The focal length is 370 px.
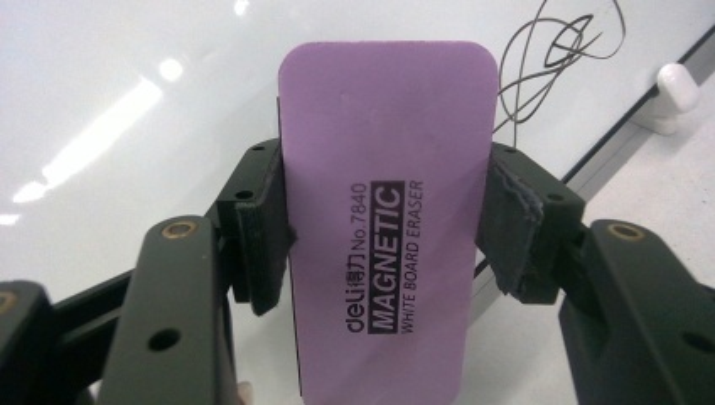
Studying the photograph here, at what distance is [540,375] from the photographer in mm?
148

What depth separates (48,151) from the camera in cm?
10.8

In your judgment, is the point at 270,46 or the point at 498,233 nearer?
the point at 498,233

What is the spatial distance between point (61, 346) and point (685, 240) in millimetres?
210

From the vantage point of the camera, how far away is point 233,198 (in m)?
0.075

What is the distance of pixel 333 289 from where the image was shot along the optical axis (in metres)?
0.097

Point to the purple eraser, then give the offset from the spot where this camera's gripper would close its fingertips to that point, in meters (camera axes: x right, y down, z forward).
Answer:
[383, 221], offset (0.002, 0.009, -0.016)

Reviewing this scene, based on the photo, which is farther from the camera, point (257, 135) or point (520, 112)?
point (520, 112)

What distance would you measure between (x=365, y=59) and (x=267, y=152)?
0.113 feet

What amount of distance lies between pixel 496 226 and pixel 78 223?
0.124 m

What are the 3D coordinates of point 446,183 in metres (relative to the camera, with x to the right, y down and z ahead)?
(0.022, -0.005, 0.090)

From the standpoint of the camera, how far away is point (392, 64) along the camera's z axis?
0.082m

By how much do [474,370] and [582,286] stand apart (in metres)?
0.105

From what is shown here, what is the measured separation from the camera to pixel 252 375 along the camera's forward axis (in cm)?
13.4

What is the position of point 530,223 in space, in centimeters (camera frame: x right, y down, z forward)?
(3.6, 0.4, 7.6)

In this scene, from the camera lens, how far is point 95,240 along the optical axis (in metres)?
0.115

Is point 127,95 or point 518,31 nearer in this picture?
point 127,95

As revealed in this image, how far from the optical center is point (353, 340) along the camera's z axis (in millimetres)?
100
